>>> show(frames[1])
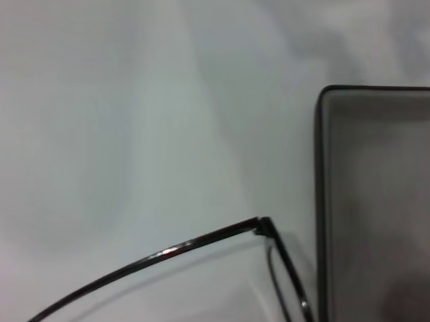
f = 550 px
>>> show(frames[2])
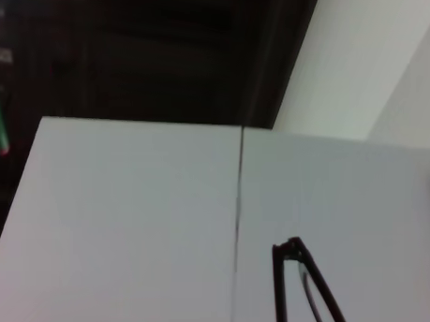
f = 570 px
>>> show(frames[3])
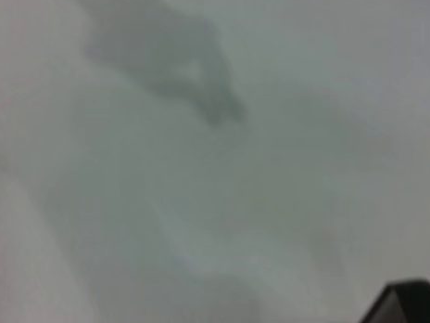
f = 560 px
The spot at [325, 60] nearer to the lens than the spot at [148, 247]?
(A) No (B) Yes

(A)

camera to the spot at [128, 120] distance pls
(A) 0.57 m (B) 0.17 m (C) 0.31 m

(C)

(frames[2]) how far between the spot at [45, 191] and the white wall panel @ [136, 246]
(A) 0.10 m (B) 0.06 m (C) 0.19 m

(C)

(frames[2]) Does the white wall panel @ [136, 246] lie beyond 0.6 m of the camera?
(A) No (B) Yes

(B)

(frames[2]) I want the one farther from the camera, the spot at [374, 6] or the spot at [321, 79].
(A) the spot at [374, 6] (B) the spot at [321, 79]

(B)

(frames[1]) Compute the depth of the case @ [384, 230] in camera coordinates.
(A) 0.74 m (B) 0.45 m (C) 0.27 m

(C)

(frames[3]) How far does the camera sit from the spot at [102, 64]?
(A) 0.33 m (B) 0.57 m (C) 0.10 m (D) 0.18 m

(A)

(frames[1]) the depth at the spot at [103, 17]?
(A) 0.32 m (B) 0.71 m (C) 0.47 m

(A)

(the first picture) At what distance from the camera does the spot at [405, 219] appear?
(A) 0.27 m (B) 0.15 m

(A)

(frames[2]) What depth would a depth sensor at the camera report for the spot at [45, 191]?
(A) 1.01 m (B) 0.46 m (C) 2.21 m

(A)

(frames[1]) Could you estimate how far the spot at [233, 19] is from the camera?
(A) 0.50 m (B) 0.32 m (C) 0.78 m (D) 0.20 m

(B)

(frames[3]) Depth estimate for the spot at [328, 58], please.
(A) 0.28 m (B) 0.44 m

(B)

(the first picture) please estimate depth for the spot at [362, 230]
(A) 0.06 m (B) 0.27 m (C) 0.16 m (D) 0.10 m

(B)

